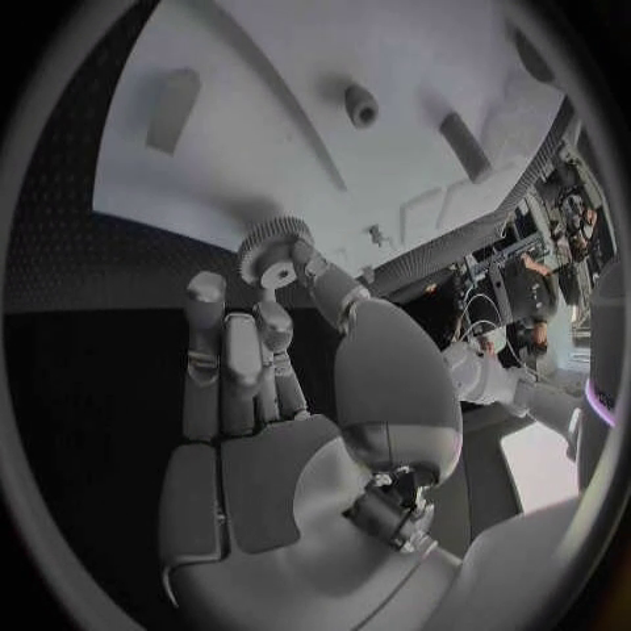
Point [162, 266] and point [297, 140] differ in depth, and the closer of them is point [297, 140].
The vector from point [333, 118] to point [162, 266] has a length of 17.4 cm.
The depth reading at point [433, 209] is 17.9 cm.
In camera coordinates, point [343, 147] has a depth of 8.2 cm.
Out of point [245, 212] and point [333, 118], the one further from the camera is point [245, 212].
